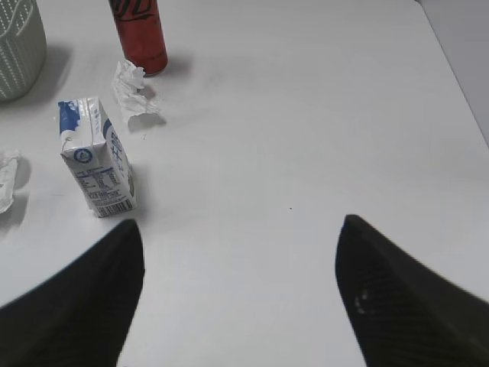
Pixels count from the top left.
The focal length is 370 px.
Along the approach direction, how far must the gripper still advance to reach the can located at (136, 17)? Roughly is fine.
~38 centimeters
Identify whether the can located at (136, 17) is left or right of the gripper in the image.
left
